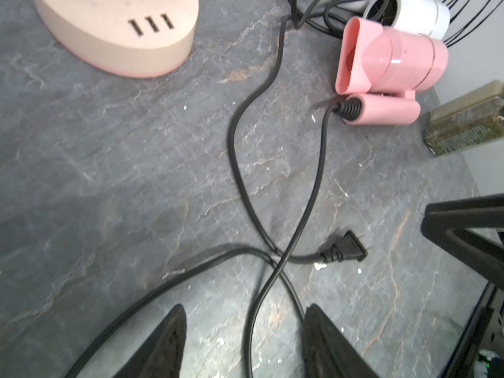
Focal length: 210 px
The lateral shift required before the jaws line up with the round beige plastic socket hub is 0.076 metres to the left.
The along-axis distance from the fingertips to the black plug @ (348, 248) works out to 0.097 metres.
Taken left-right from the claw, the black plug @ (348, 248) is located 0.099 metres to the right.
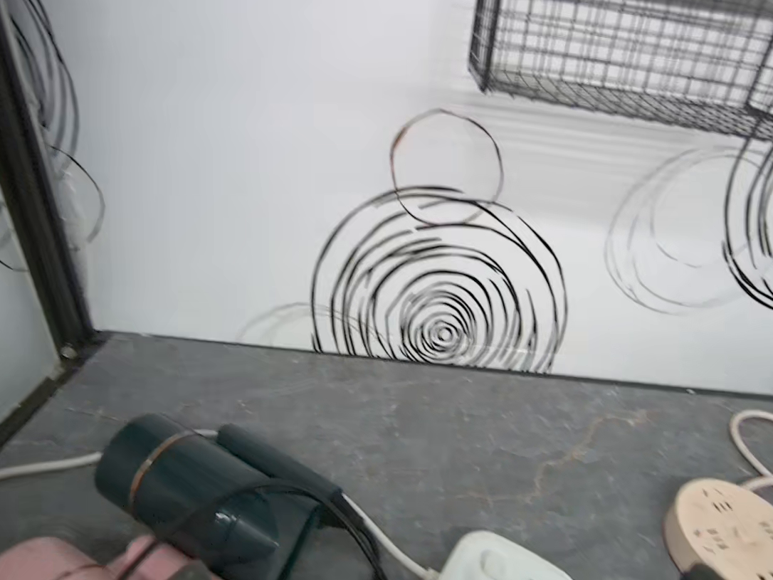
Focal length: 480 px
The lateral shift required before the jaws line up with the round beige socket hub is 0.236 metres to the right.
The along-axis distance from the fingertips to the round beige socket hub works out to 0.214 metres.
